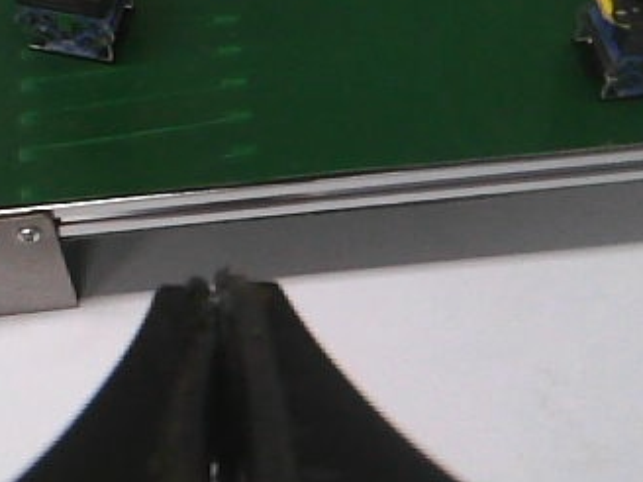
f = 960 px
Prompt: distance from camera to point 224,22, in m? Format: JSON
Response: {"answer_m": 0.347}

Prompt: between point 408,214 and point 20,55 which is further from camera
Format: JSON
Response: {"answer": "point 408,214"}

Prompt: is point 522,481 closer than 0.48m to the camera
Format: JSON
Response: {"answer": true}

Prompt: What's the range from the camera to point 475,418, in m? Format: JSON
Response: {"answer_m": 0.355}

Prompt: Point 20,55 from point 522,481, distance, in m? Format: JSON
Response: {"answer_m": 0.227}

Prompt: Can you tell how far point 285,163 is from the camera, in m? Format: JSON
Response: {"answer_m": 0.318}

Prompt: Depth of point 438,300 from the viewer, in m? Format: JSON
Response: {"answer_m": 0.377}

